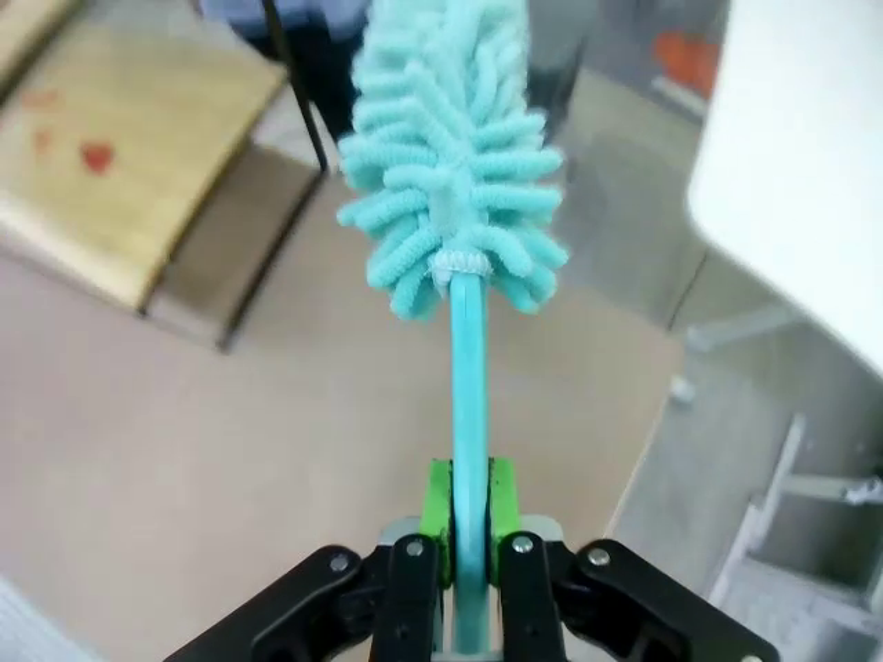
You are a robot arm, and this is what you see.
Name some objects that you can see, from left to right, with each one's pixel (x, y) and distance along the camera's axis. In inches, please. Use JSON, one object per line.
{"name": "wooden shelf", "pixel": [112, 142], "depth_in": 11.6}
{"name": "wooden shelf", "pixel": [214, 269], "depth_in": 17.5}
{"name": "orange object", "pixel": [691, 62], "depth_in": 58.1}
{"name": "white metal stand", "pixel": [753, 588], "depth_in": 41.6}
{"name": "white table", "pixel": [787, 182], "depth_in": 19.7}

